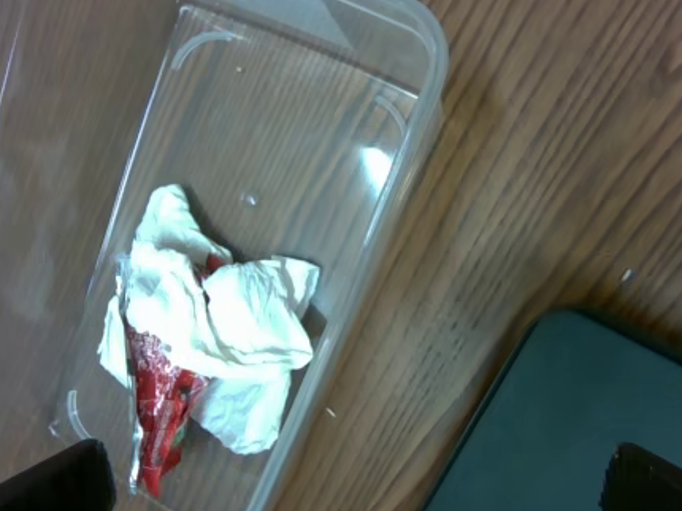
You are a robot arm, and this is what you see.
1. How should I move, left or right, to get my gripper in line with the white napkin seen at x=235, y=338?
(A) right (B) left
(B)
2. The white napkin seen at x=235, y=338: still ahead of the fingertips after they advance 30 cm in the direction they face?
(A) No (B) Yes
(A)
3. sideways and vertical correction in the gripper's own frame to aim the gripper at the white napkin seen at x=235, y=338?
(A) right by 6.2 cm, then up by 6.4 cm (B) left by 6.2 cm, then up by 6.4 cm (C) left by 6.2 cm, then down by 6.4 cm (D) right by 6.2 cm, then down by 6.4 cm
(C)
